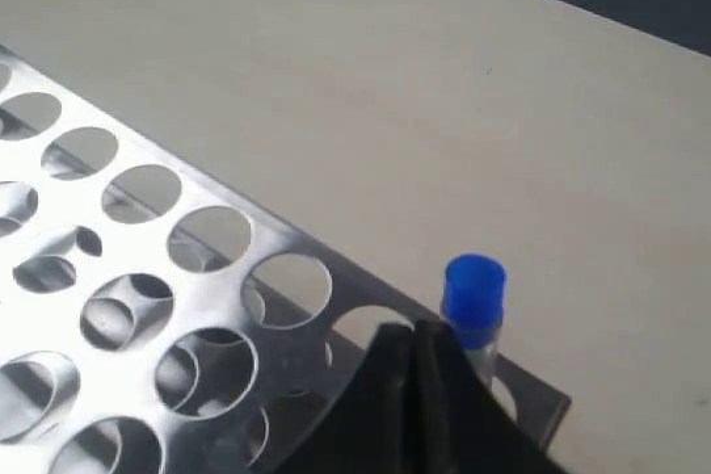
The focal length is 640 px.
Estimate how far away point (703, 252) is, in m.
0.286
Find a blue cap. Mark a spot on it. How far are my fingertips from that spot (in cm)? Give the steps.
Where the fingertips would meet: pixel (413, 367), depth ≈ 12.0 cm
Blue cap: pixel (475, 279), depth ≈ 11.8 cm
Forward = object depth − fingertip depth = 11.8 − 12.0 = -0.2 cm
Right of the fingertips ≈ 1.1 cm
Down from the fingertips ≈ -1.7 cm
Distance = √(forward² + right² + down²) = √((-0.2)² + 1.1² + (-1.7)²) = 2.0 cm
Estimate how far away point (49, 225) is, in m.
0.168
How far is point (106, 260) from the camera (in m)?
0.161
